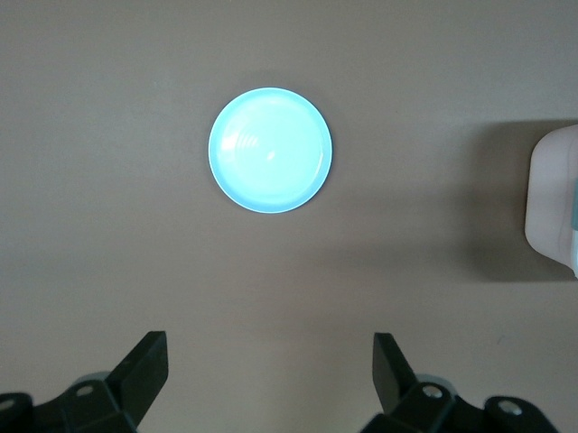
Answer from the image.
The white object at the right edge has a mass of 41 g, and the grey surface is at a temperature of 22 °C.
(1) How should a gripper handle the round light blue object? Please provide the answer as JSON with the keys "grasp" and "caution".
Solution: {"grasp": "Hold it gently by its rim with the fingers on opposite sides or across one edge", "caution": "Avoid squeezing hard, as it may slip or be damaged"}
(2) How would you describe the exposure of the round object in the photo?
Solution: The round object appears very bright and close to overexposed against the dimmer grey surface.
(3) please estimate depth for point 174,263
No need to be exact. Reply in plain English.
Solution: Measured from the camera, point 174,263 is 57 cm away.
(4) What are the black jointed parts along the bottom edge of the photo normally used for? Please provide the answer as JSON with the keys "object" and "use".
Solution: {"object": "black gripper fingers", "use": "grasping and holding objects"}
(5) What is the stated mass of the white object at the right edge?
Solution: 41 g
